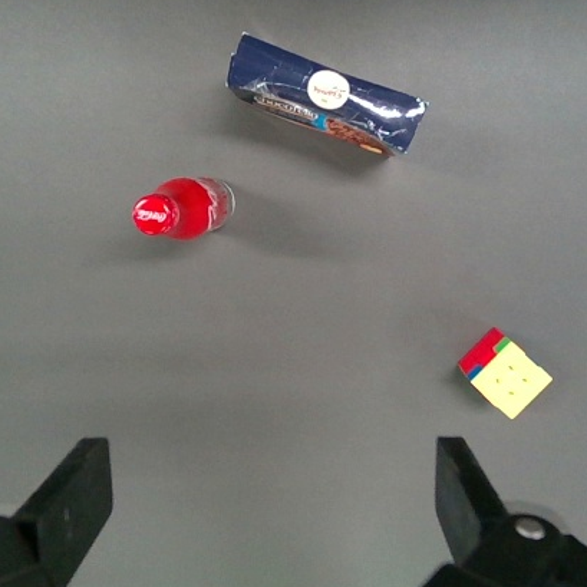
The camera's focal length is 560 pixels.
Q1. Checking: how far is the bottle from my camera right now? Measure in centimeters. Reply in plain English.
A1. I'd estimate 41.8 cm.

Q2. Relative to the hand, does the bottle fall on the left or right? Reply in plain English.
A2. For the bottle, it's left.

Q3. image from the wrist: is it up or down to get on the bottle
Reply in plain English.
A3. That's a move up.

